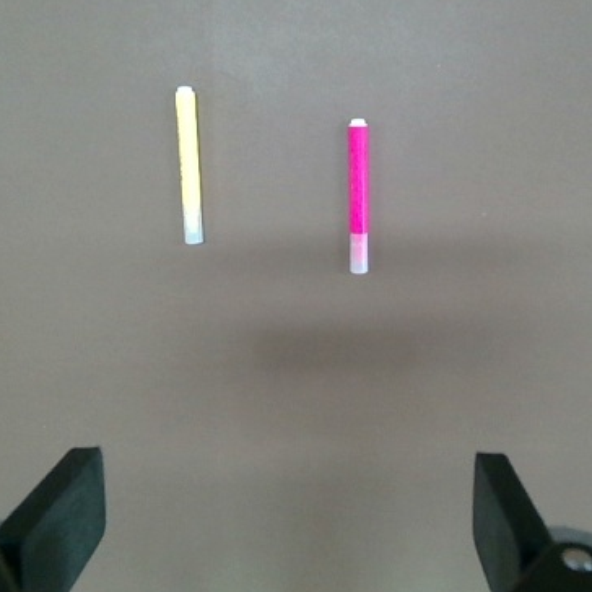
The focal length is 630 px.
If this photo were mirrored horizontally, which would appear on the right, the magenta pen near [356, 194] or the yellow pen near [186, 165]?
The yellow pen

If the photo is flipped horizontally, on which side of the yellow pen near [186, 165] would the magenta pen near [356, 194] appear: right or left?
Left

